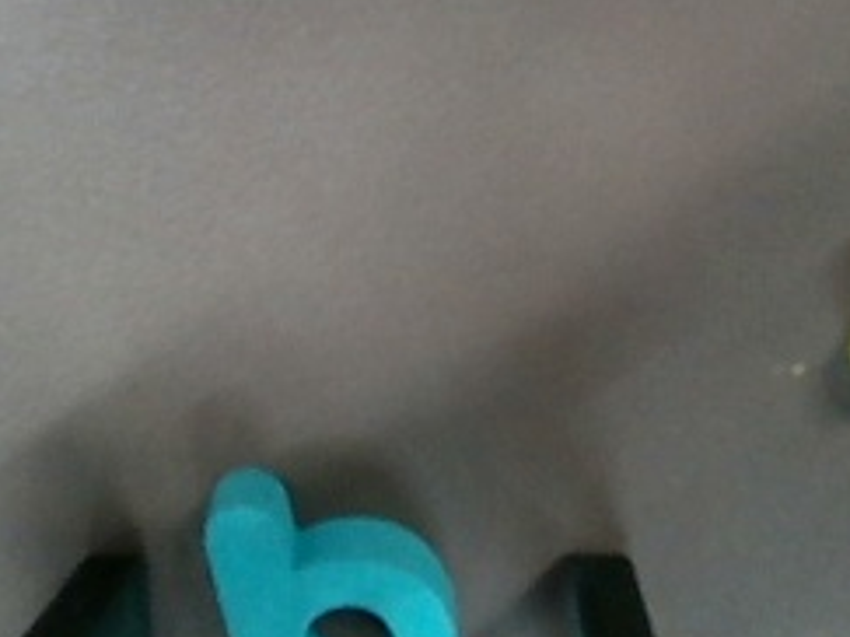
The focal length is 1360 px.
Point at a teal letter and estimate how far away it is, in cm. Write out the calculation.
Pixel: (365, 572)
Edge pixels: (226, 617), (448, 586)
Apparent size = √((448 − 226)² + (617 − 586)²) = 224 px
Actual size ≈ 2.4 cm
Distance = focal length × actual size / apparent size = 1360 × 2.4 / 224 = 14.6 cm
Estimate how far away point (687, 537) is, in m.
0.152
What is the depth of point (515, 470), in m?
0.149
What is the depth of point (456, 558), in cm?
15.2
